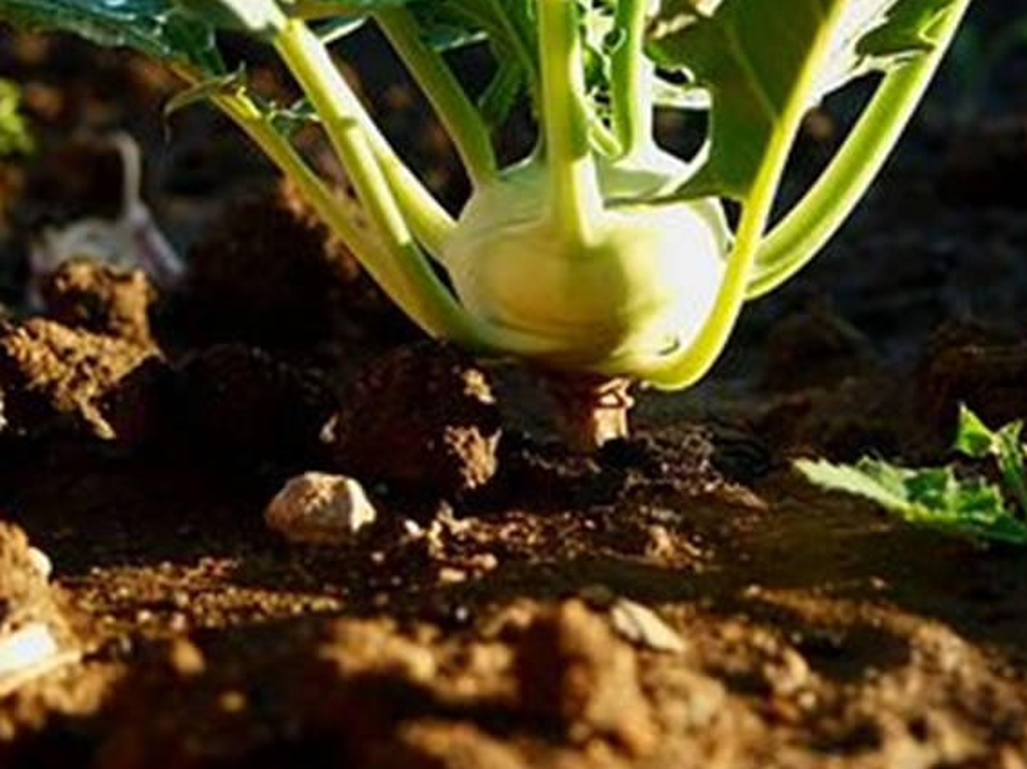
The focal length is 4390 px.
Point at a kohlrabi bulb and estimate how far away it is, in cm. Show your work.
Pixel: (595, 274)
Opposite edges: (448, 266), (721, 261)
Span in pixels = √((721 - 448)² + (266 - 261)²) = 273 px
Actual span ≈ 6.0 cm
Distance = focal length × actual span / span in pixels = 4390 × 6.0 / 273 = 96.5 cm
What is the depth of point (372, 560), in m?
0.923
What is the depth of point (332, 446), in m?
0.973
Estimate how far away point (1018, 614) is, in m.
0.897
